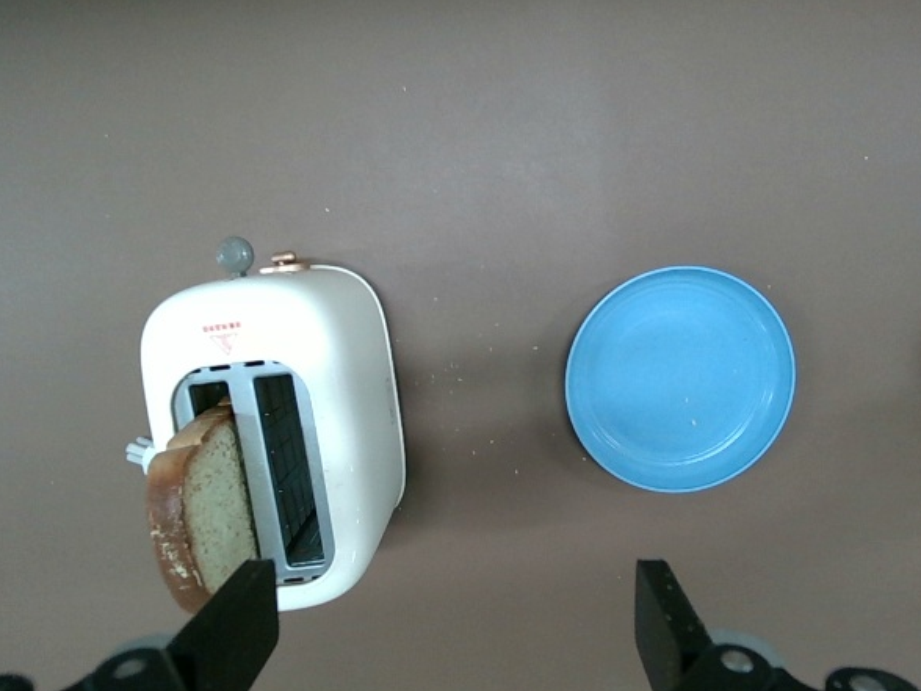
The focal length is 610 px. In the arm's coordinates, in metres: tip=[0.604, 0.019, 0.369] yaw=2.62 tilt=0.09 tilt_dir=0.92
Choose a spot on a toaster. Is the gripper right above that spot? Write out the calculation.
Toaster: pixel (288, 342)
Where the gripper would land: (489, 337)
Gap right in the image ≈ -0.119 m
Gap up in the image ≈ 0.027 m
Image right, in the arm's axes = (cos(yaw), sin(yaw)) = (cos(2.62), sin(2.62)) = (-0.867, 0.498)
Image up, in the arm's axes = (-sin(yaw), cos(yaw)) = (-0.498, -0.867)
Move = gap right · image right + gap up · image up = -0.119 · (-0.867, 0.498) + 0.027 · (-0.498, -0.867) = (0.090, -0.083) m
New position = tip + move = (0.604, 0.019) + (0.090, -0.083) = (0.694, -0.064) m
Length of the move = √(0.090² + (-0.083)²) = 0.122 m
Lined up (within 0.02 m)? 0.122 ≥ 0.02, so no
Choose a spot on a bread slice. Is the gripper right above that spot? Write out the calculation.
Bread slice: pixel (198, 491)
Where the gripper would land: (489, 337)
Gap right in the image ≈ -0.160 m
Gap up in the image ≈ -0.047 m
Image right, in the arm's axes = (cos(yaw), sin(yaw)) = (cos(2.62), sin(2.62)) = (-0.867, 0.498)
Image up, in the arm's axes = (-sin(yaw), cos(yaw)) = (-0.498, -0.867)
Move = gap right · image right + gap up · image up = -0.160 · (-0.867, 0.498) + (-0.047) · (-0.498, -0.867) = (0.162, -0.039) m
New position = tip + move = (0.604, 0.019) + (0.162, -0.039) = (0.766, -0.020) m
Length of the move = √(0.162² + (-0.039)²) = 0.167 m
Lined up (within 0.02 m)? 0.167 ≥ 0.02, so no
